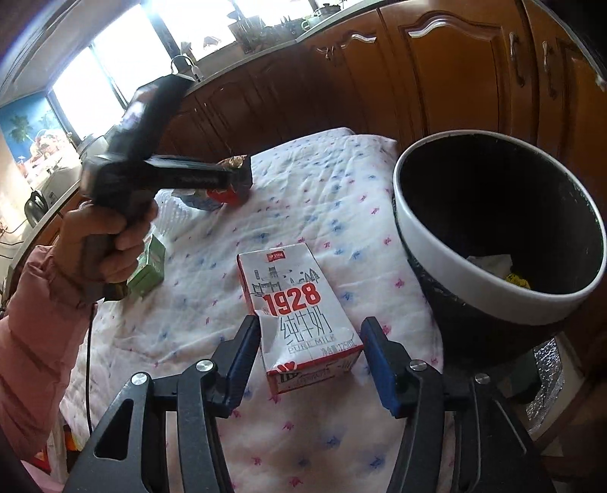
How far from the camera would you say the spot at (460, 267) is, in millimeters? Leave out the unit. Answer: 102
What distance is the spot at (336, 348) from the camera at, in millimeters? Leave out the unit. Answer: 101
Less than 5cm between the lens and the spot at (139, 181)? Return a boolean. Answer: False
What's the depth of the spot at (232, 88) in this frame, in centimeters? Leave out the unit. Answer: 108.3
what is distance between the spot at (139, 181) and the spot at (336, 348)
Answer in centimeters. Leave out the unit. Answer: 16.7
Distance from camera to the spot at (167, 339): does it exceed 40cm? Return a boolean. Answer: False
